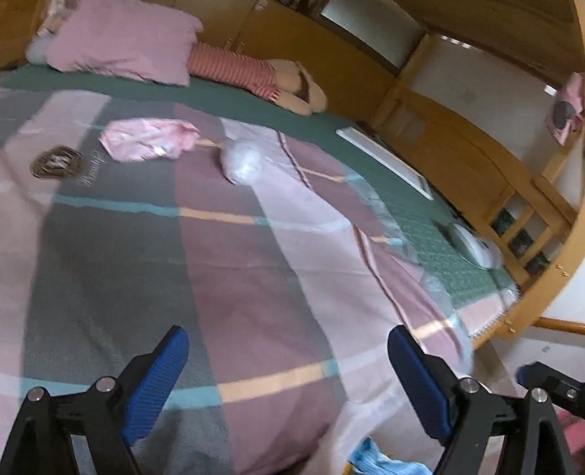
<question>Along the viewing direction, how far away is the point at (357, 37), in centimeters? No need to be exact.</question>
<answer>132 cm.</answer>
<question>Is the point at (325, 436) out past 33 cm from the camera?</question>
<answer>No.</answer>
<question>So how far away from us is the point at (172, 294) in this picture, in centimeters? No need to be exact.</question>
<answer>22 cm.</answer>
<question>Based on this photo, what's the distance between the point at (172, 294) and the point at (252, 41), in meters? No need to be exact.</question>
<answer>1.41 m.</answer>
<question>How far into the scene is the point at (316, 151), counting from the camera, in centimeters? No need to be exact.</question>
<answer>68 cm.</answer>
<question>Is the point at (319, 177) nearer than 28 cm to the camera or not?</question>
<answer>No.</answer>
